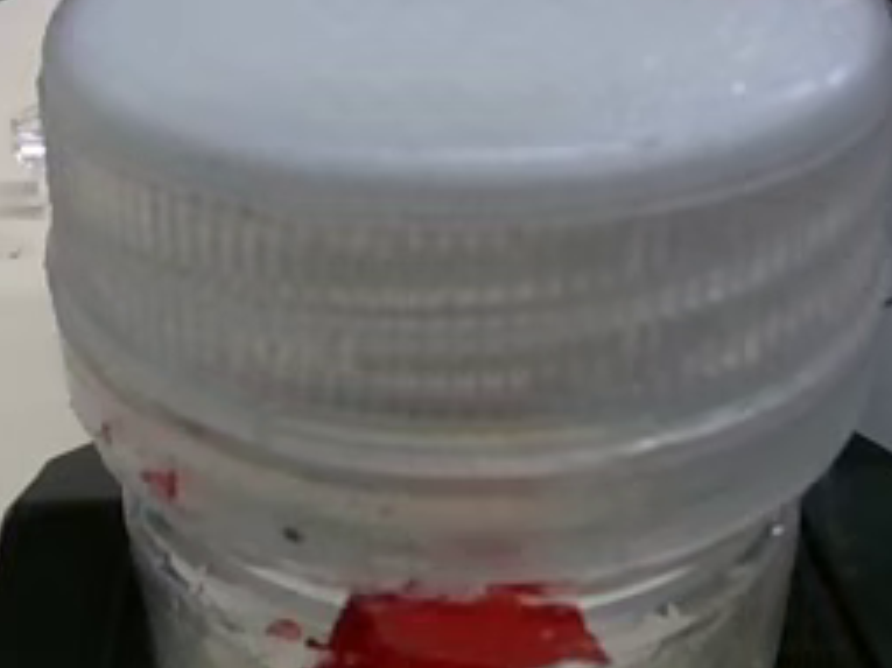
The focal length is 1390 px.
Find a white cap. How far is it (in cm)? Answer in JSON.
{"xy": [362, 246], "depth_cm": 5.2}
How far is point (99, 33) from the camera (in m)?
0.06
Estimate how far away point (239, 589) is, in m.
0.06
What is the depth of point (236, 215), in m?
0.05
